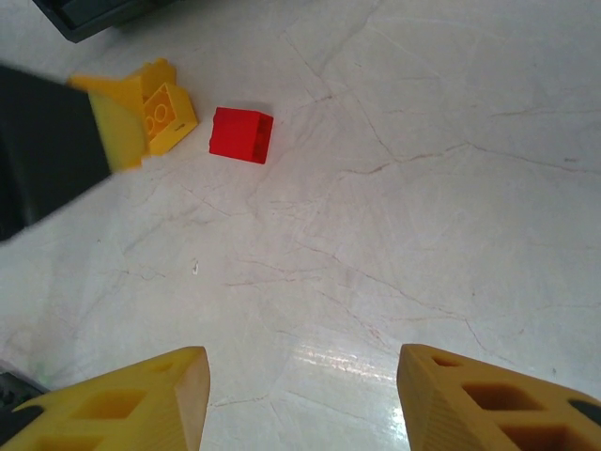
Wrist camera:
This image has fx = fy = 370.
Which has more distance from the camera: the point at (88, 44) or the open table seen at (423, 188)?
point at (88, 44)
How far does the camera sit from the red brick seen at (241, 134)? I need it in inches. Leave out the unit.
9.3
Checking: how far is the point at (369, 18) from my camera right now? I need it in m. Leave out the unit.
0.204
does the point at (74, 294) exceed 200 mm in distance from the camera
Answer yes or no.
yes
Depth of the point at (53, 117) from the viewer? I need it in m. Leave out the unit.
0.141
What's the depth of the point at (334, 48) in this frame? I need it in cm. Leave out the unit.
21.6
